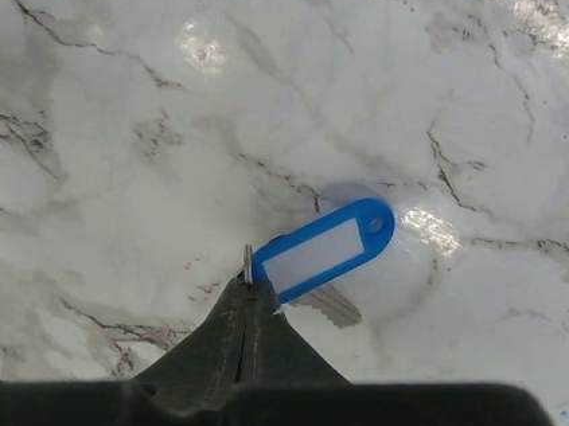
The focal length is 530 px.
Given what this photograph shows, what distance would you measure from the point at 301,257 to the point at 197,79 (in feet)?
0.206

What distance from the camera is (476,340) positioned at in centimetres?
17.9

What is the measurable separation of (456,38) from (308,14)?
1.54 inches

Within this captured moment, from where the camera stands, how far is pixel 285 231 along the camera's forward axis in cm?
17.1

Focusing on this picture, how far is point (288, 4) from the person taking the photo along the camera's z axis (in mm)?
141

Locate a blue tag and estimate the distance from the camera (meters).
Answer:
(324, 250), 0.167 meters

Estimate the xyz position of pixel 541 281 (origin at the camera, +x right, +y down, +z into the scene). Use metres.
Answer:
(0.080, 0.022, 0.166)

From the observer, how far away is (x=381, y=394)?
0.033 meters

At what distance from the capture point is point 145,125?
0.162 metres

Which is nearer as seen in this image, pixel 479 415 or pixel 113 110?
pixel 479 415

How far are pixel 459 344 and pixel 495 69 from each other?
0.092 metres

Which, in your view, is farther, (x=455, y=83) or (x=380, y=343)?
(x=380, y=343)

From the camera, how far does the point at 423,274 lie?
17.1 centimetres

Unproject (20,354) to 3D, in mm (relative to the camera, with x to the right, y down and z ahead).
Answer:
(-110, 59, 215)

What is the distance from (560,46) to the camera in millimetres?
136

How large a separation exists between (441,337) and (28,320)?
157 mm

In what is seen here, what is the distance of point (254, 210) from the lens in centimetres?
16.9

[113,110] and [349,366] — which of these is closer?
[113,110]
